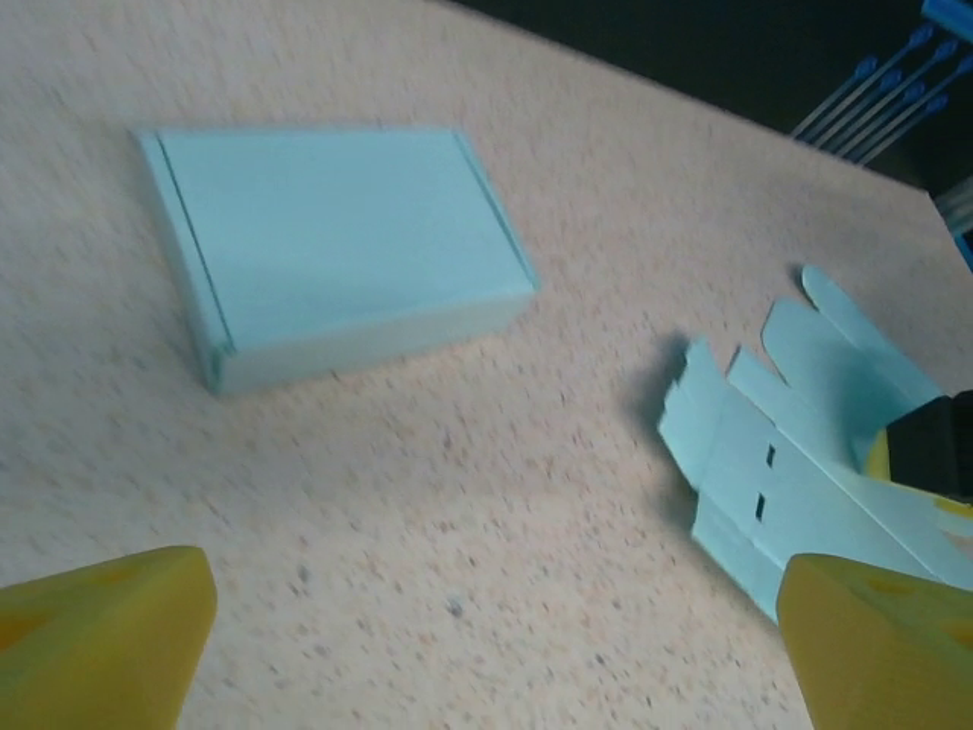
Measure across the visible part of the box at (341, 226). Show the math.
True span ≈ 10.9 cm
Edge pixels: (318, 131), (375, 363)
Span in pixels = √((375 − 318)² + (363 − 131)²) = 239 px
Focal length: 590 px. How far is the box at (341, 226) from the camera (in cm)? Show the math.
Distance from the camera = focal length × true span / span in pixels = 590 × 10.9 / 239 = 26.9 cm
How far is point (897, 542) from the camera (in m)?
0.383
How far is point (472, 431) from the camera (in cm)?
28.7
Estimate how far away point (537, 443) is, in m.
0.300
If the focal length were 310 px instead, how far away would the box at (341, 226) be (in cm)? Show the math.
Distance from the camera = focal length × true span / span in pixels = 310 × 10.9 / 239 = 14.1 cm
